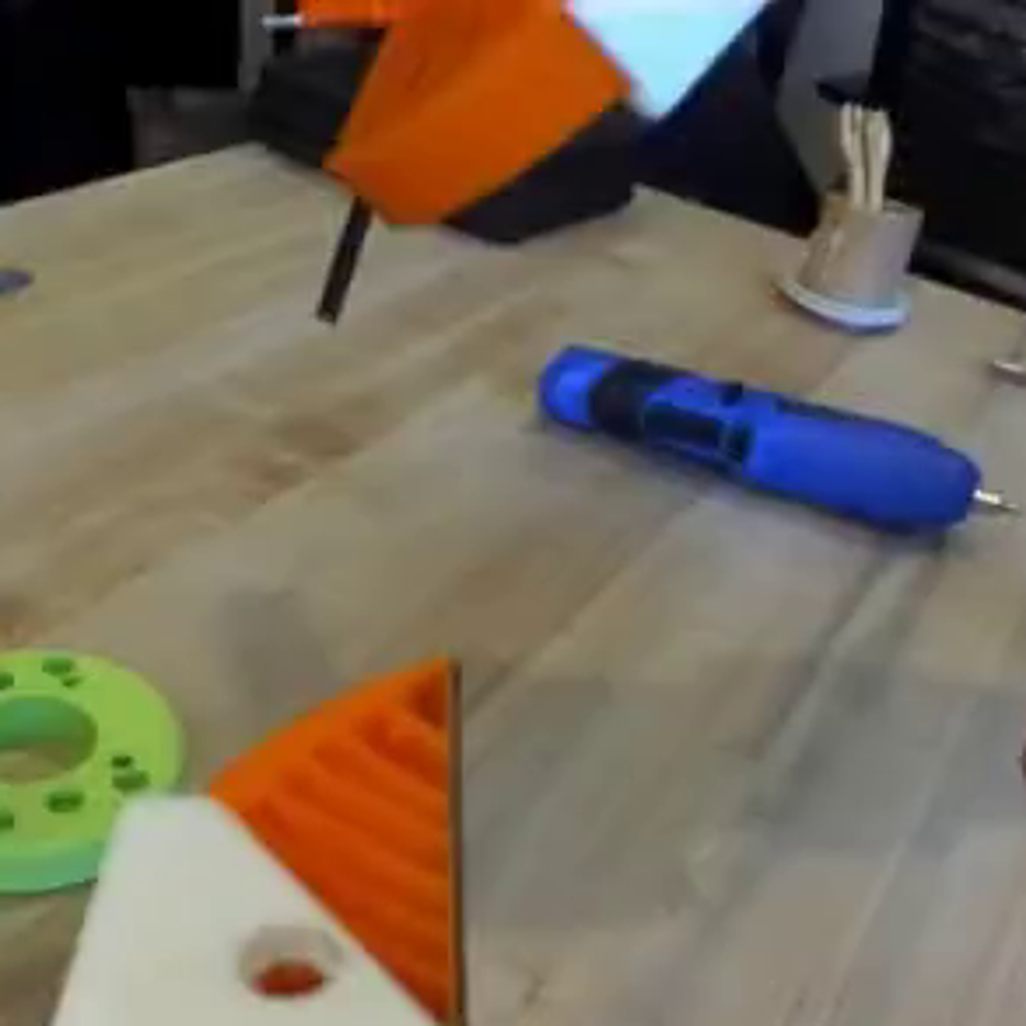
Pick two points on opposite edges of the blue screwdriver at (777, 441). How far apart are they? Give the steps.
Real size ≈ 4.3 cm
Edges: (762, 490), (791, 400)
Apparent size = sqrt((791 - 762)^2 + (490 - 400)^2) = 95 px
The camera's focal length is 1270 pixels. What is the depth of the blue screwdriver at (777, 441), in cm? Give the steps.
Distance from the camera = focal length * real size / apparent size = 1270 * 4.3 / 95 = 57.5 cm
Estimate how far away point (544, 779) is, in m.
0.421
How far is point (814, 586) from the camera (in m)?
0.545
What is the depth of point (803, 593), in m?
0.539
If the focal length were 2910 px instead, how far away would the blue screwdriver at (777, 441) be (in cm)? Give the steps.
Distance from the camera = focal length * real size / apparent size = 2910 * 4.3 / 95 = 131.7 cm
